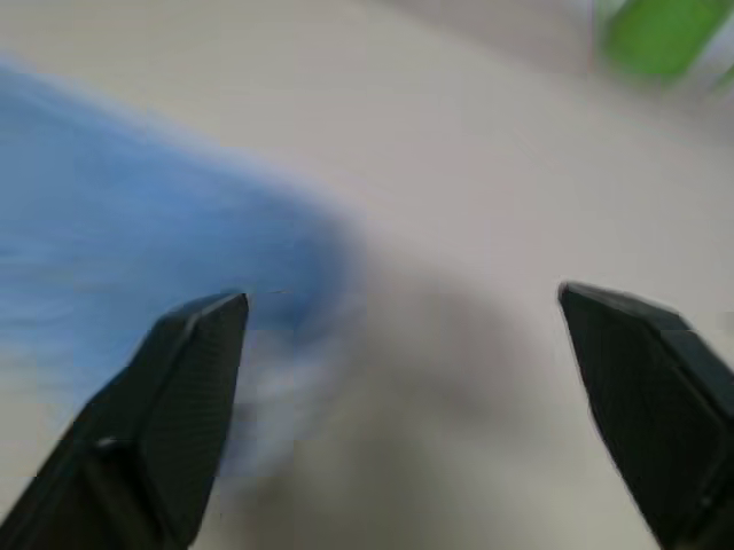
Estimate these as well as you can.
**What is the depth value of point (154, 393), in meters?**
0.060 meters

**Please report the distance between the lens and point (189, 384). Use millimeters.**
68 millimeters

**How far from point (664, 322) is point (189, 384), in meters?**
0.075 meters

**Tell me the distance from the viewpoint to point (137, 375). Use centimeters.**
6.3 centimeters

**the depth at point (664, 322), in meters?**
0.071 meters

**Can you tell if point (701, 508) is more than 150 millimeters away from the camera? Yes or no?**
no

